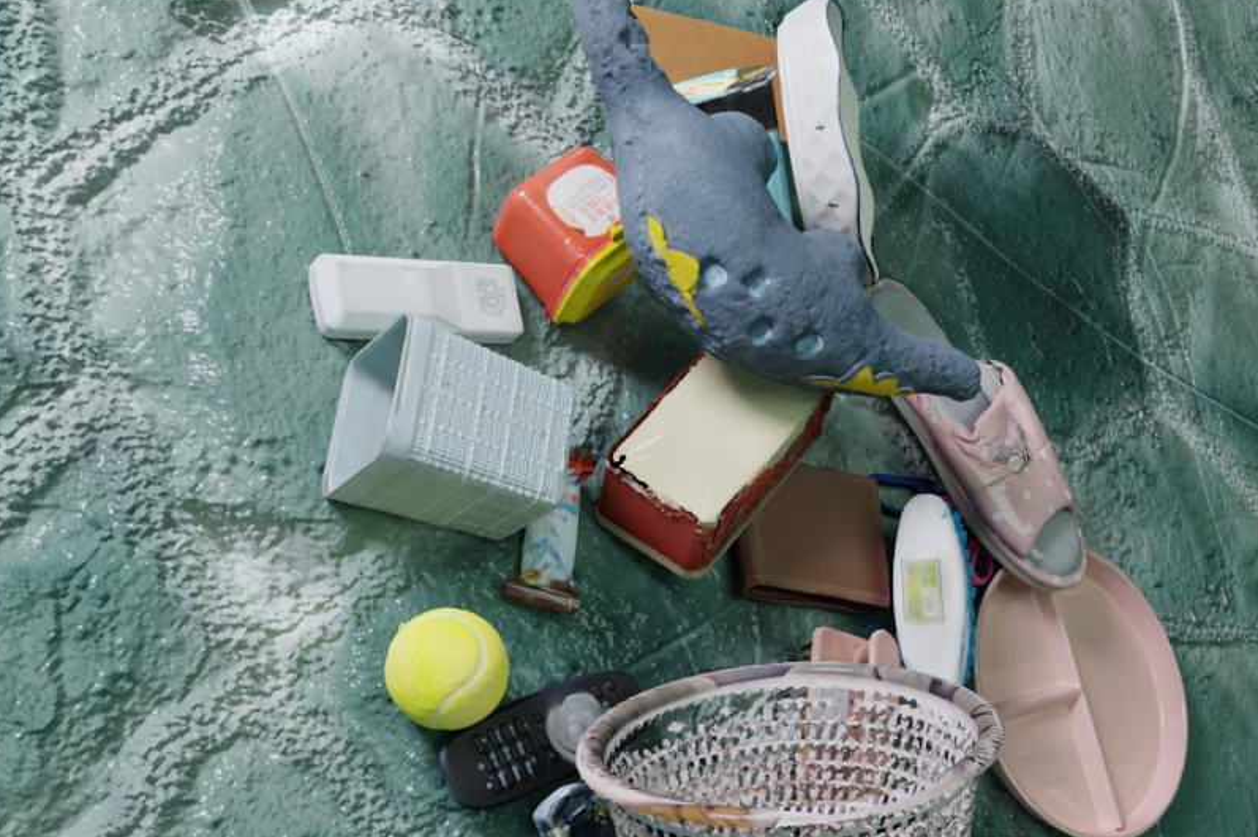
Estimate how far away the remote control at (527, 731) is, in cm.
82.9
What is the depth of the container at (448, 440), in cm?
81.8
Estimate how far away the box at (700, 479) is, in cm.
92.1
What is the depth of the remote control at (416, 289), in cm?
86.5
